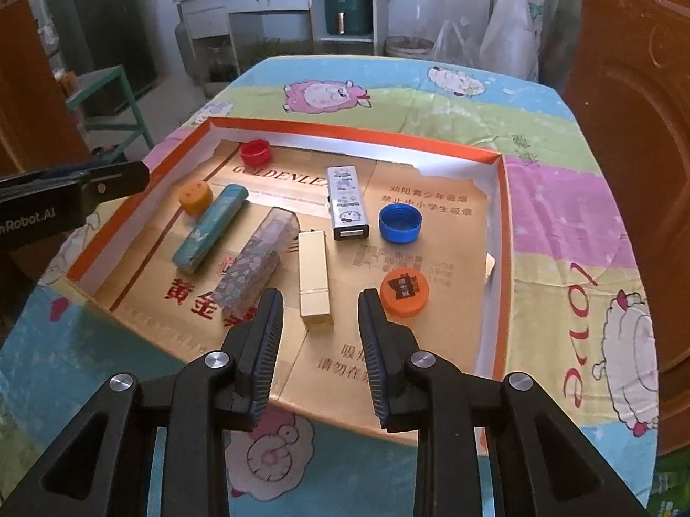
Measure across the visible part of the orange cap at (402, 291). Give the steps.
Real size ≈ 3.0 cm
Edges: (380, 284), (427, 299)
Apparent size = √((427 − 380)² + (299 − 284)²) = 49 px
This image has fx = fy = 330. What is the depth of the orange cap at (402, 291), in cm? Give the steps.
Depth = focal length × real size / apparent size = 330 × 3.0 / 49 = 20.2 cm
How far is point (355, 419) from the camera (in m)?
0.150
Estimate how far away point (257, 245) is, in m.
0.211
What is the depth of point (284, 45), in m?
1.795
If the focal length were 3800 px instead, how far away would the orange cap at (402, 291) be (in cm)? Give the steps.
Depth = focal length × real size / apparent size = 3800 × 3.0 / 49 = 232.7 cm
